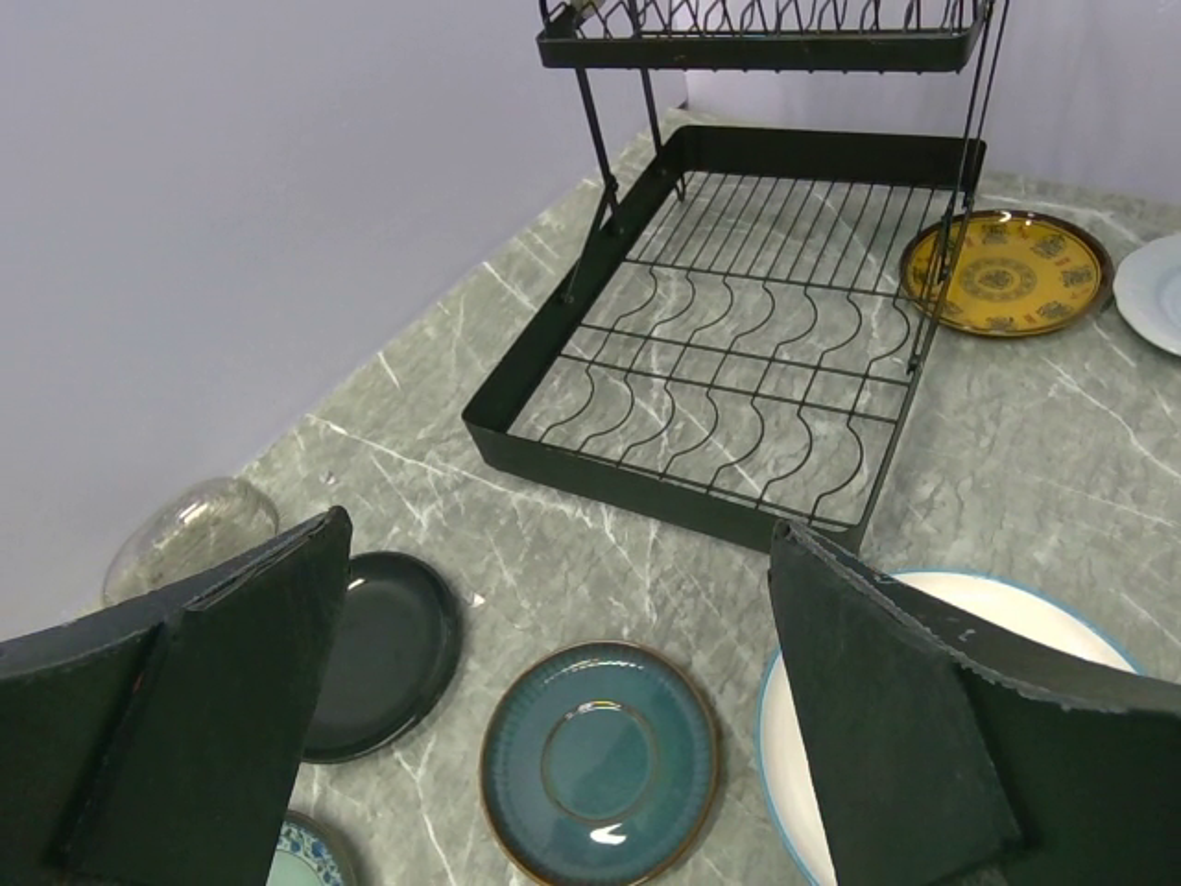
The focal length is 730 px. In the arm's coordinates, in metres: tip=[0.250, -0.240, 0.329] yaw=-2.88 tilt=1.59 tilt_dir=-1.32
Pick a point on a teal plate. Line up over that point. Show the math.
Teal plate: at (600, 742)
Where the gripper would land: (713, 860)
Gap right in the picture ≈ -0.060 m
Gap up in the picture ≈ 0.064 m
Picture right, in the arm's axes = (cos(yaw), sin(yaw)) = (cos(-2.88), sin(-2.88)) = (-0.966, -0.259)
Picture up, in the arm's axes = (-sin(yaw), cos(yaw)) = (0.259, -0.966)
Move = gap right · picture right + gap up · picture up = -0.060 · (-0.966, -0.259) + 0.064 · (0.259, -0.966) = (0.075, -0.046) m
Target = tip + move = (0.250, -0.240) + (0.075, -0.046) = (0.325, -0.286) m
Length of the move = √(0.075² + (-0.046)²) = 0.088 m
Lined up to begin with (within 0.02 m)? 0.088 ≥ 0.02, so no
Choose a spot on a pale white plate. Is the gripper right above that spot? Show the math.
Pale white plate: at (1010, 608)
Where the gripper would land: (713, 860)
Gap right in the picture ≈ 0.184 m
Gap up in the picture ≈ 0.118 m
Picture right, in the arm's axes = (cos(yaw), sin(yaw)) = (cos(-2.88), sin(-2.88)) = (-0.966, -0.259)
Picture up, in the arm's axes = (-sin(yaw), cos(yaw)) = (0.259, -0.966)
Move = gap right · picture right + gap up · picture up = 0.184 · (-0.966, -0.259) + 0.118 · (0.259, -0.966) = (-0.147, -0.162) m
Target = tip + move = (0.250, -0.240) + (-0.147, -0.162) = (0.103, -0.402) m
Length of the move = √((-0.147)² + (-0.162)²) = 0.219 m
Lined up (within 0.02 m)? 0.219 ≥ 0.02, so no
